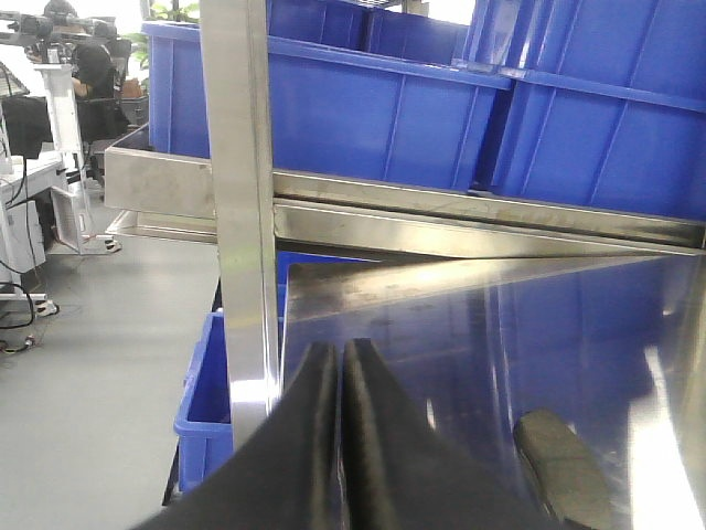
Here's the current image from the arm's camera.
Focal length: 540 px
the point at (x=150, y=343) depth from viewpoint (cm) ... 195.7
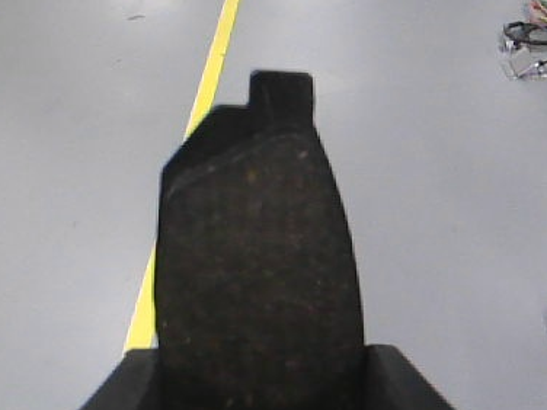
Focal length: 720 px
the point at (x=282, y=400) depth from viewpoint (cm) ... 12.6
